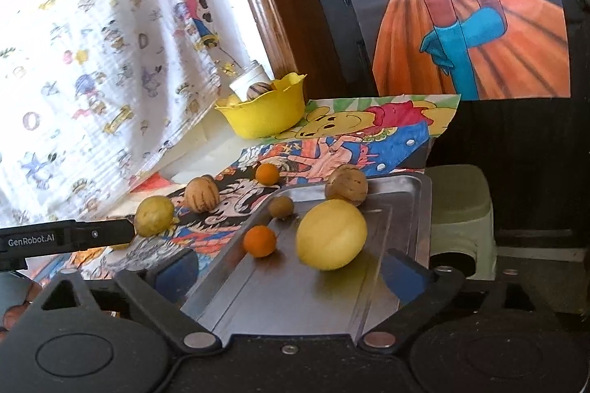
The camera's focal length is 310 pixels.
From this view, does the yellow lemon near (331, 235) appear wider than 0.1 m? no
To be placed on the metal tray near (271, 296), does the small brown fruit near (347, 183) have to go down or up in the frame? down
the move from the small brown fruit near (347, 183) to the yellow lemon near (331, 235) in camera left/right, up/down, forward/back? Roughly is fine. left: 0.03 m, down: 0.04 m and back: 0.07 m
